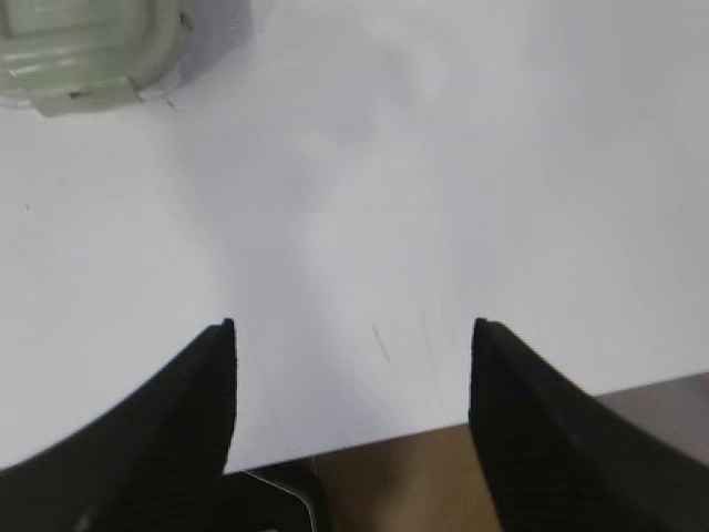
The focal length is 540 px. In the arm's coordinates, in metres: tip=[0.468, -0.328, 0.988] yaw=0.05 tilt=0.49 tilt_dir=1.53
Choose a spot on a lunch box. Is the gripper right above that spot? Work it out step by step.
Lunch box: pixel (90, 50)
Spot straight below the gripper: (330, 311)
Error right in the image ≈ -0.110 m
Error up in the image ≈ 0.123 m
Image right, in the arm's axes = (cos(yaw), sin(yaw)) = (cos(0.05), sin(0.05)) = (0.999, 0.050)
Image up, in the arm's axes = (-sin(yaw), cos(yaw)) = (-0.050, 0.999)
Move = error right × image right + error up × image up = -0.110 × (0.999, 0.050) + 0.123 × (-0.050, 0.999) = (-0.116, 0.117) m
New position = tip + move = (0.468, -0.328) + (-0.116, 0.117) = (0.352, -0.211) m
Distance to move = √((-0.116)² + 0.117²) = 0.165 m
Lined up (within 0.02 m)? 0.165 ≥ 0.02, so no
